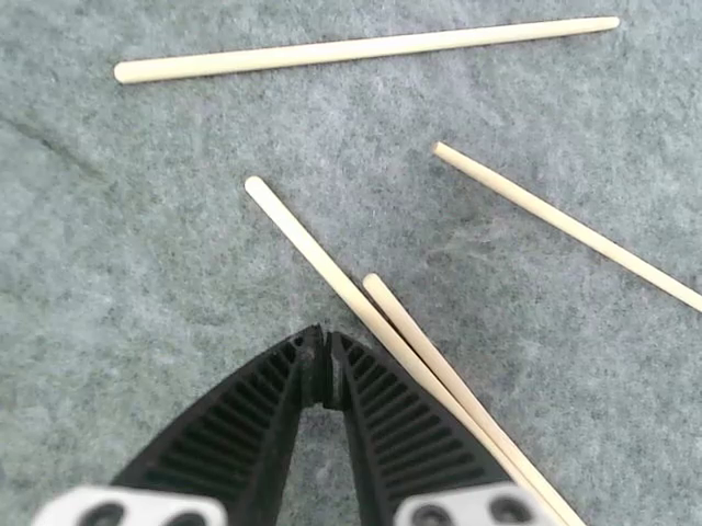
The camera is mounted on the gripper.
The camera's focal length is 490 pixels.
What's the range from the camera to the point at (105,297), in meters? about 0.132 m
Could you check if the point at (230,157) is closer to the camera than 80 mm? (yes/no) no
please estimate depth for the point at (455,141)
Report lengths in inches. about 7.0 in
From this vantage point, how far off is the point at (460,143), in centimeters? about 17.9 cm
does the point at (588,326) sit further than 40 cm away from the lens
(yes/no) no
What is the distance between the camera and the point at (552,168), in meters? about 0.190 m
